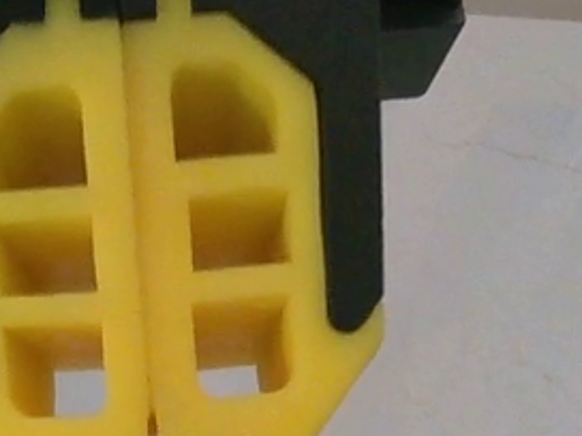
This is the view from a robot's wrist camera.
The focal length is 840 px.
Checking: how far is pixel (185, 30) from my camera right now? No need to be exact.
about 89 mm

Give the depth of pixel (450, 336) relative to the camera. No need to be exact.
about 418 mm

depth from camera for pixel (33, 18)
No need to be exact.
about 87 mm

